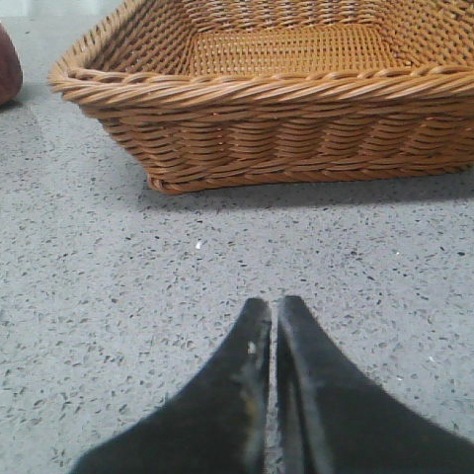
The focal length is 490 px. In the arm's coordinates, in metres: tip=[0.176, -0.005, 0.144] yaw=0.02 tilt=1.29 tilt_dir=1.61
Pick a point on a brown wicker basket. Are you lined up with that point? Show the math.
Brown wicker basket: at (224, 93)
Going straight down, the gripper lands at: (267, 445)
Offset right in the image ≈ -0.018 m
Offset up in the image ≈ 0.106 m
Image right, in the arm's axes = (cos(yaw), sin(yaw)) = (cos(0.02), sin(0.02)) = (1.000, 0.020)
Image up, in the arm's axes = (-sin(yaw), cos(yaw)) = (-0.020, 1.000)
Move = offset right × image right + offset up × image up = -0.018 × (1.000, 0.020) + 0.106 × (-0.020, 1.000) = (-0.020, 0.106) m
New position = tip + move = (0.176, -0.005) + (-0.020, 0.106) = (0.156, 0.101) m
Length of the move = √((-0.020)² + 0.106²) = 0.108 m
Lined up (within 0.02 m)? 0.108 ≥ 0.02, so no
